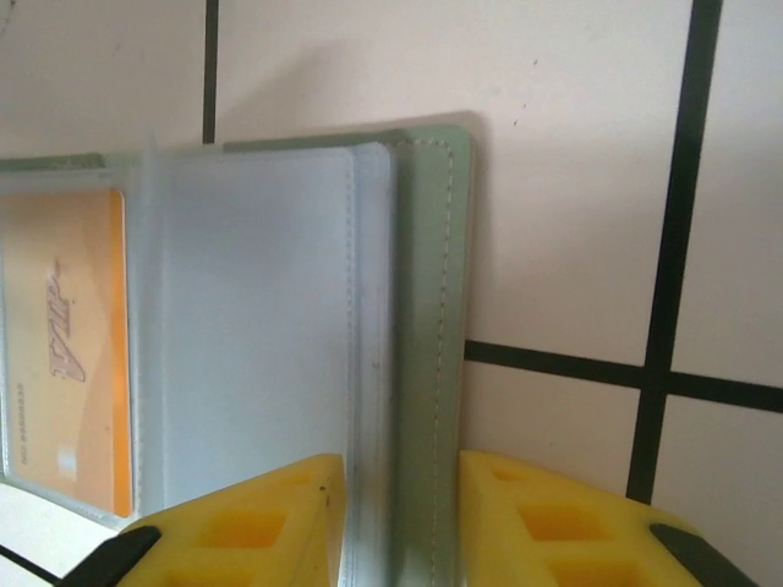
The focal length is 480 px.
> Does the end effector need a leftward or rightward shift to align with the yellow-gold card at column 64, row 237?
left
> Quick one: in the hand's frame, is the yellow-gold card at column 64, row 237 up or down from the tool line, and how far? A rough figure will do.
up: 0.03 m
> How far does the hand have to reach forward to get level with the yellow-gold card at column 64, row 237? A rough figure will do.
about 0.06 m
